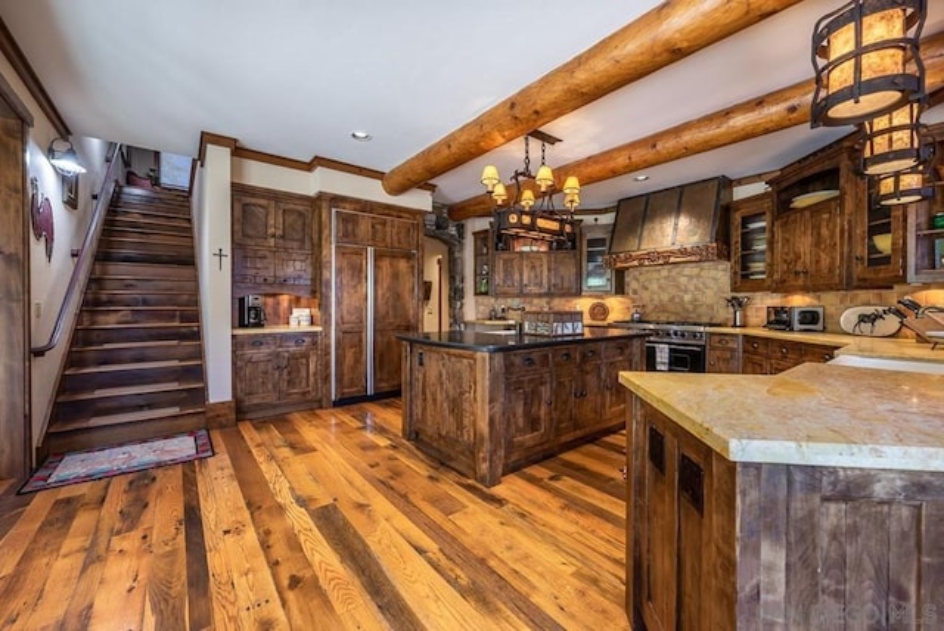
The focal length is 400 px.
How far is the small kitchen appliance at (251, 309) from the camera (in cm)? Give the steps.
Edges: (251, 294), (251, 327)
True span ≈ 37.7 cm
Span in pixels = 327 - 294 = 33 px
Distance = focal length · true span / span in pixels = 400 · 37.7 / 33 = 457.0 cm
